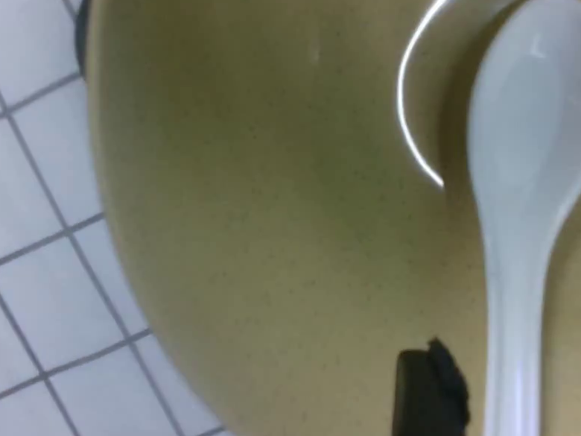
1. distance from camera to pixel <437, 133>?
About 23.9 centimetres
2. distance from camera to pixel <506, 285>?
About 21.7 centimetres
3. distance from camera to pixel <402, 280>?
About 22.7 centimetres
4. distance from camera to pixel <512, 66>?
About 21.5 centimetres
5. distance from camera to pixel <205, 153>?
About 20.2 centimetres
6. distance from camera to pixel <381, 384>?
About 20.3 centimetres
